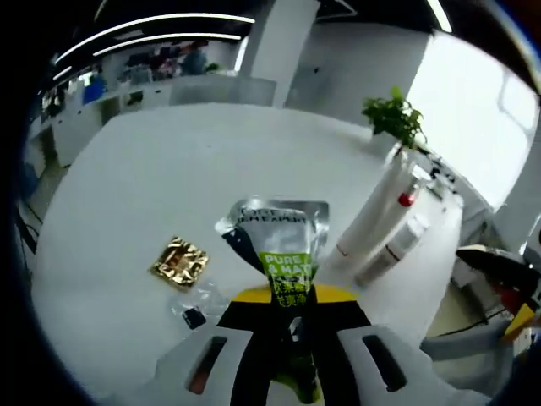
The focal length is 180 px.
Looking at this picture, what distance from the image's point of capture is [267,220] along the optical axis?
140mm

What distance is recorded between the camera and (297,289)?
0.324 feet

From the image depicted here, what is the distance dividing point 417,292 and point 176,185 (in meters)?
0.485

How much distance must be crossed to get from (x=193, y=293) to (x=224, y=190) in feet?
0.623

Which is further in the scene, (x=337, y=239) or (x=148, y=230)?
(x=337, y=239)

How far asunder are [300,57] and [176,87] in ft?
9.287

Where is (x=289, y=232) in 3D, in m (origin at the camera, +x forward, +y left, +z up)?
(0.133, -0.001, -0.018)

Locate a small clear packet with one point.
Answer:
(197, 306)

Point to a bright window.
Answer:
(469, 110)

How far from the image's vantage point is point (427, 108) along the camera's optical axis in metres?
1.359

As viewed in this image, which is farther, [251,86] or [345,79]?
[345,79]

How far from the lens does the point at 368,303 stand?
8.33 inches

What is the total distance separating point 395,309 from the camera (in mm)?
208

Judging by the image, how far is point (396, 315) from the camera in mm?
201

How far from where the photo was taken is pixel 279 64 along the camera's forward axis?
1964mm

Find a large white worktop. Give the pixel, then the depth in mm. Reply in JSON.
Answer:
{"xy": [152, 194], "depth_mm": 249}

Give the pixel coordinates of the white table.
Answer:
(127, 194)

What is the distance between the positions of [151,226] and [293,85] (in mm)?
3488

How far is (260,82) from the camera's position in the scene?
1.542 metres

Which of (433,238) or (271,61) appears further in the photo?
(271,61)

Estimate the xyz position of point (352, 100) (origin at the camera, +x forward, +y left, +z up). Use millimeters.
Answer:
(2112, -931, 1540)

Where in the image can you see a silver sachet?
[279,249]

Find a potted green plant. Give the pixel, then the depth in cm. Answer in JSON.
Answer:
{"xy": [394, 117], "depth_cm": 68.9}
